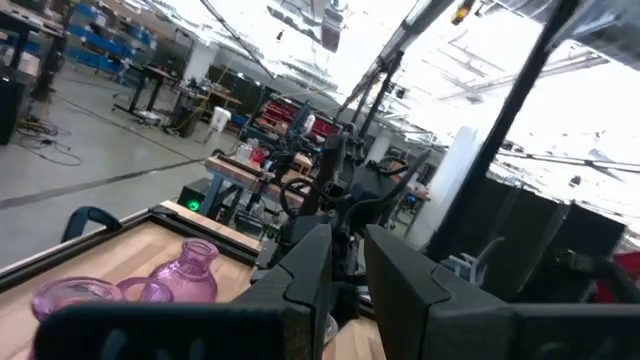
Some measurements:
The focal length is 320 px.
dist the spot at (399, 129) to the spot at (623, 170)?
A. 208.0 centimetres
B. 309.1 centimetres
B. 309.1 centimetres
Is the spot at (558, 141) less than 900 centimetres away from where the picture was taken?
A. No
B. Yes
B. Yes
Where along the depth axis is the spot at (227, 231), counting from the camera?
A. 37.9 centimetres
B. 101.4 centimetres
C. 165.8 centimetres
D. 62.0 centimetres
B. 101.4 centimetres
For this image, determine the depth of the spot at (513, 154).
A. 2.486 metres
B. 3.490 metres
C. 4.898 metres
C. 4.898 metres
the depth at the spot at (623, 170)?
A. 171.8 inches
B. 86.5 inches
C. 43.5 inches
A. 171.8 inches
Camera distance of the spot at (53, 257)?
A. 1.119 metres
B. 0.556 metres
B. 0.556 metres
